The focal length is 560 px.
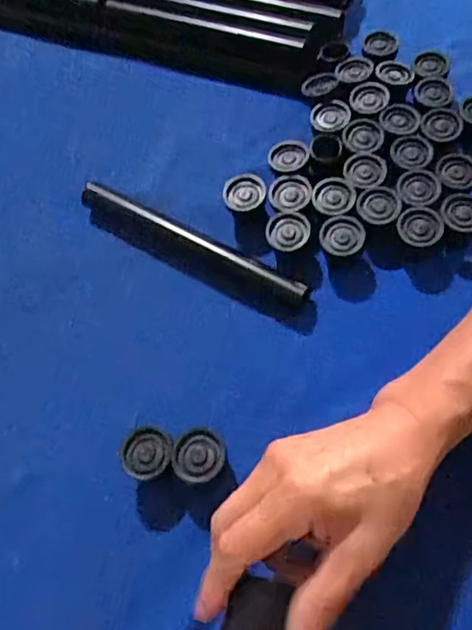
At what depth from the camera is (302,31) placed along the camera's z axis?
20.09 inches

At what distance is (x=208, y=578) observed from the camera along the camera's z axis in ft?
1.039

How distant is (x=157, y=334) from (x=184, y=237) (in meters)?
0.083

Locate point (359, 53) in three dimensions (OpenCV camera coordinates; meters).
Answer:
(0.117, -0.248, 0.502)

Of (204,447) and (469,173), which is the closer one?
(204,447)

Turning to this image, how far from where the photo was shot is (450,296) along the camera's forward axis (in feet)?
1.439

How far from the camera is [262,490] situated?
0.315 meters

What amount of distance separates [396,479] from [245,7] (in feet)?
1.510

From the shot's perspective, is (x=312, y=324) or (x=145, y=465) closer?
(x=145, y=465)

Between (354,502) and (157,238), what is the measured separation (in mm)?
275

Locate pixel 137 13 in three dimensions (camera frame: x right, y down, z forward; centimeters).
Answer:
(-10.2, -30.9, 55.8)

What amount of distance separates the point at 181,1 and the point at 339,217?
299 millimetres

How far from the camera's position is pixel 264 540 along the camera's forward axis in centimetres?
29.7

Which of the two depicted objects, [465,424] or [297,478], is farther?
[465,424]

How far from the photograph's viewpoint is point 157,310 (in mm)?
479

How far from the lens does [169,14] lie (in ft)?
1.782

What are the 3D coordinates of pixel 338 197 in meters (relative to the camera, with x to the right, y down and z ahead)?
(0.084, -0.097, 0.449)

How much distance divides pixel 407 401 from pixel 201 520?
0.539 feet

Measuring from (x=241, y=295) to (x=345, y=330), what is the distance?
0.089m

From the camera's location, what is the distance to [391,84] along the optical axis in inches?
18.90

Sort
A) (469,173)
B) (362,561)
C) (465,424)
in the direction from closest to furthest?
(362,561) → (465,424) → (469,173)

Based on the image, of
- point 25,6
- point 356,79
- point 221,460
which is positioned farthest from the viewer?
point 25,6

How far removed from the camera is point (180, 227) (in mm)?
473
